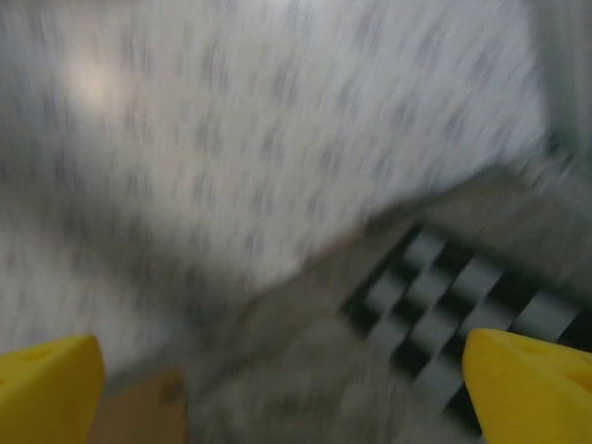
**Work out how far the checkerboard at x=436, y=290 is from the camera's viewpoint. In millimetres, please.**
479 millimetres

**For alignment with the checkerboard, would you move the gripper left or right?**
Right

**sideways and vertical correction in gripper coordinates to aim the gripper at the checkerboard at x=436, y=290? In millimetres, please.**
191 millimetres to the right, 230 millimetres down

